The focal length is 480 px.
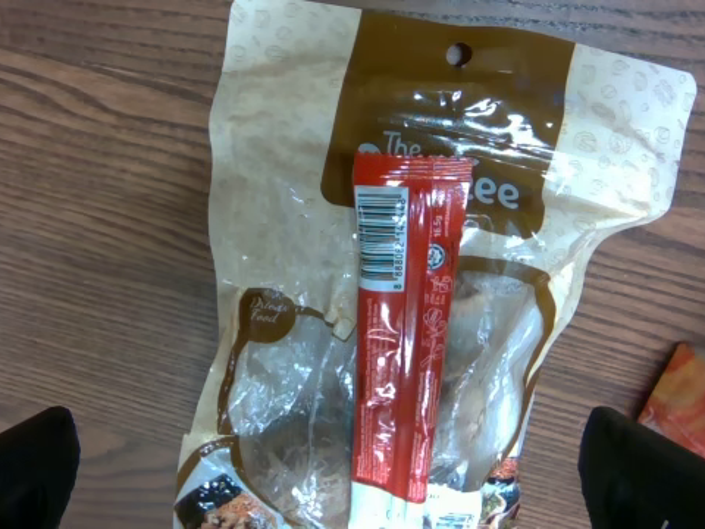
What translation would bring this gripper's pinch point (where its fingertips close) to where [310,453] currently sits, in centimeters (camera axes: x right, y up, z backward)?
(-0.9, -3.9, -8.9)

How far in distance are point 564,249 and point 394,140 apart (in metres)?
0.064

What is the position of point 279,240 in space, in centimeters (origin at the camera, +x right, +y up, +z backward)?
(-2.5, 0.8, -16.4)

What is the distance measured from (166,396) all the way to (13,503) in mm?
139

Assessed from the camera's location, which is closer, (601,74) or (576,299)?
(601,74)

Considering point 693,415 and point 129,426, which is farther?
point 129,426

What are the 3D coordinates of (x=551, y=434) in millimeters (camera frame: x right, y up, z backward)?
(85, -73, -209)

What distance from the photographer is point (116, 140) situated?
0.574 feet

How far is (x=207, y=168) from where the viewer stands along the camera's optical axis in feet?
0.581

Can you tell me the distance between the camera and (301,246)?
16.1 cm

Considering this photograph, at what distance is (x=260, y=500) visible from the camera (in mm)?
192

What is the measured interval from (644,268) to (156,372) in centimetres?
20.3

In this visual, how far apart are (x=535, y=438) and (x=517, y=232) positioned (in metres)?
0.107

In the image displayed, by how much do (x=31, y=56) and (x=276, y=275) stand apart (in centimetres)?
12.1

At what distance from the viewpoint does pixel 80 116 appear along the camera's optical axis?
0.173 m

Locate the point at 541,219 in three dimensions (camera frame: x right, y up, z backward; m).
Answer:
(0.058, 0.014, -0.151)

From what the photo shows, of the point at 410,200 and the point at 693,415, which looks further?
the point at 693,415

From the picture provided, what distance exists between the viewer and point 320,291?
0.166 m

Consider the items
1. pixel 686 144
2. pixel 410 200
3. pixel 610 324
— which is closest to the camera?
pixel 410 200

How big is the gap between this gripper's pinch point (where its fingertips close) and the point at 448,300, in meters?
0.071

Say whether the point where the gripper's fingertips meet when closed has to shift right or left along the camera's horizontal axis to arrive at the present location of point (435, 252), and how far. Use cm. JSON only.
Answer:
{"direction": "right", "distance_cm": 3.2}

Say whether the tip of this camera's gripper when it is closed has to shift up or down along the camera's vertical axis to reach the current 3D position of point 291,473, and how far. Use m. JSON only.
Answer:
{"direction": "down", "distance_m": 0.049}

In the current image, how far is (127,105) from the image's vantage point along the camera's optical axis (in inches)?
6.72

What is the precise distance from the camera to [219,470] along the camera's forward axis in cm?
19.2

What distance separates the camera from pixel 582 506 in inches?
8.70

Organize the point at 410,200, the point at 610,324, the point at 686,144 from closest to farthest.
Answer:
the point at 410,200, the point at 686,144, the point at 610,324
